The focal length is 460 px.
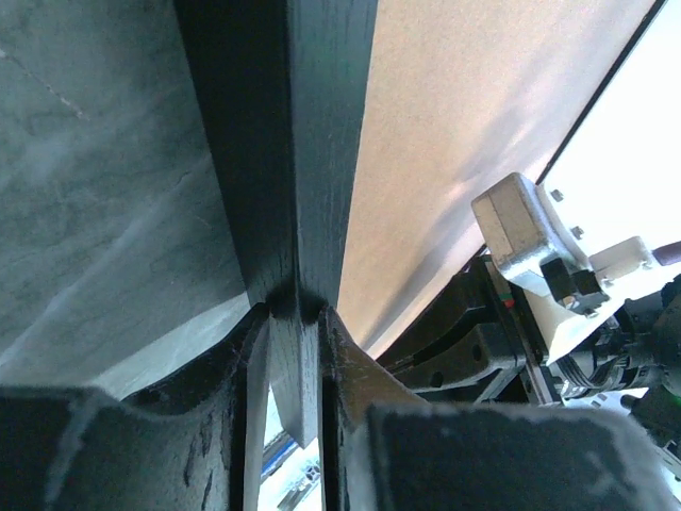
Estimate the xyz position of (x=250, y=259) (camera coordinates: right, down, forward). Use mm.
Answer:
(-25, 1, 126)

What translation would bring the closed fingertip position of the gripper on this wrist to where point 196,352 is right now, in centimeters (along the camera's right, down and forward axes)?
(-3.4, 1.5, 0.4)

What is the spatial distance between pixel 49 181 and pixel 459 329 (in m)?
0.21

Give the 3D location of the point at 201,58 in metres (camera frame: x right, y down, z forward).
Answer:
(-0.023, -0.032, 0.074)

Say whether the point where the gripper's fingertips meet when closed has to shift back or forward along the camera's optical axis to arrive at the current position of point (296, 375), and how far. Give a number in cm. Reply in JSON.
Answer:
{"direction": "forward", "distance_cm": 3.8}

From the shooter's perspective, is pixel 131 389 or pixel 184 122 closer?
pixel 184 122

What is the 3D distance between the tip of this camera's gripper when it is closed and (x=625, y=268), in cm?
11.4

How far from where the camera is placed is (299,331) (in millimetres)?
143

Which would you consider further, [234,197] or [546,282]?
[546,282]

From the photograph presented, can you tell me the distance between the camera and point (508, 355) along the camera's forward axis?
0.695 ft

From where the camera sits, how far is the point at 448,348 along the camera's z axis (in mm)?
238

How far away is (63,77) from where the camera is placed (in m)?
0.06

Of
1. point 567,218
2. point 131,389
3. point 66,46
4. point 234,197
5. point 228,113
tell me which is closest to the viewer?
point 66,46

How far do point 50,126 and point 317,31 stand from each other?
0.136 feet

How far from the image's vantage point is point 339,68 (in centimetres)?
7.3

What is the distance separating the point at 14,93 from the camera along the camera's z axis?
0.190 ft

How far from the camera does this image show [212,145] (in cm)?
9.3

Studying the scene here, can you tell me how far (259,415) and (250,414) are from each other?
19 mm

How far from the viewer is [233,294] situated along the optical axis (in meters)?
0.15

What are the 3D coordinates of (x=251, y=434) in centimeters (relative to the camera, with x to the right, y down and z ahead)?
(-1.9, 3.8, 9.5)

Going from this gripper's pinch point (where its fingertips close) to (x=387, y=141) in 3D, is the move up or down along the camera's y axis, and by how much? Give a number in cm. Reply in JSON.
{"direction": "up", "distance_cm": 5.8}

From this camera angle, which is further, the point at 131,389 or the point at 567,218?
the point at 567,218

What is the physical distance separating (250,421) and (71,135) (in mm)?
62

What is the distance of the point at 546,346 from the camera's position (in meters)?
0.21

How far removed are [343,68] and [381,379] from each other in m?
0.06

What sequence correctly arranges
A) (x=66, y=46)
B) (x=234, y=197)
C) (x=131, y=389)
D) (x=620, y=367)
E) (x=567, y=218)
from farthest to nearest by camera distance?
(x=620, y=367) → (x=567, y=218) → (x=131, y=389) → (x=234, y=197) → (x=66, y=46)

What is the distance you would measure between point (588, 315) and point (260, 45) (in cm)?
17.4
